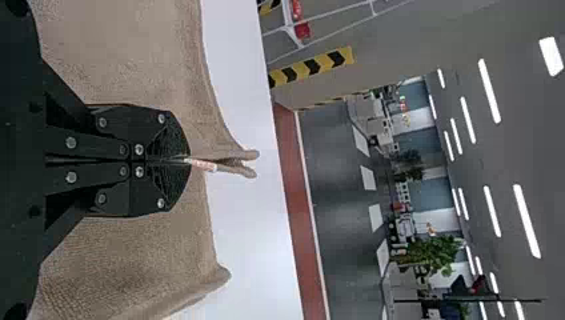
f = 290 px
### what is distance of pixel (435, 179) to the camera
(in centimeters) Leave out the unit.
1446

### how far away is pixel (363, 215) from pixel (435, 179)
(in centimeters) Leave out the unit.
1054

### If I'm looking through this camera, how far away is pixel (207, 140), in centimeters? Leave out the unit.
34

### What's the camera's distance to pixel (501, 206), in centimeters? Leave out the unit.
650

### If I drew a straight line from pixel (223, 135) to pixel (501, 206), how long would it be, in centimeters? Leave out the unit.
797

